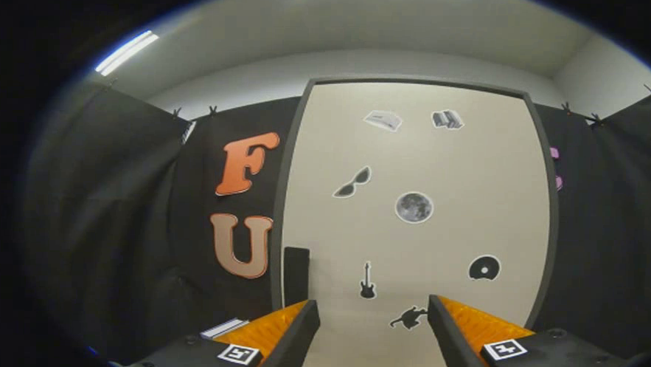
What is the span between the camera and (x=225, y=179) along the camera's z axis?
108.8 cm

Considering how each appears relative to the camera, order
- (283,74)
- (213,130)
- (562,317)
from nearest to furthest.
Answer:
(562,317)
(213,130)
(283,74)

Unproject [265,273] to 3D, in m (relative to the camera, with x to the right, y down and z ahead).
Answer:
(-0.259, 0.406, 0.905)

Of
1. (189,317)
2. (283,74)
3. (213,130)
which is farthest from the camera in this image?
(283,74)

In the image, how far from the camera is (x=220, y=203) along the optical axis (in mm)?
1063

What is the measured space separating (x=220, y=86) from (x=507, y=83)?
7.718 feet

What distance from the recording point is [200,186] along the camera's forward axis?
1129 millimetres

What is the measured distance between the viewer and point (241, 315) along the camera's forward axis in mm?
905

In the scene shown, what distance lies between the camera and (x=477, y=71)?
56.06 inches

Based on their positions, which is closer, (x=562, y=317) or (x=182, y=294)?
(x=562, y=317)

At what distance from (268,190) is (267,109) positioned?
0.500 metres

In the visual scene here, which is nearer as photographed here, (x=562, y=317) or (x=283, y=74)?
(x=562, y=317)

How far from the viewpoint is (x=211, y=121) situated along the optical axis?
1288mm

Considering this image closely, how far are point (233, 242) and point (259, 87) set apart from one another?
1342 millimetres

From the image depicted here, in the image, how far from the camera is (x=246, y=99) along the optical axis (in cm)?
167.7

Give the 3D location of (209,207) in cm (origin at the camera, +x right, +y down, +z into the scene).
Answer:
(-56.8, 10.7, 107.9)

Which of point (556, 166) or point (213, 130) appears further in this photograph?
point (213, 130)

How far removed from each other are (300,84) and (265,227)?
4.007 feet

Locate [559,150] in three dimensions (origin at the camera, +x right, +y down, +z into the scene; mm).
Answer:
(983, -231, 674)

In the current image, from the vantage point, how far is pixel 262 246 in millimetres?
930

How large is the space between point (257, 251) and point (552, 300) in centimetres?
124.7

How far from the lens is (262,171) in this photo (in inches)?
40.50

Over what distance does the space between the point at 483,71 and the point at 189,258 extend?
240.4cm
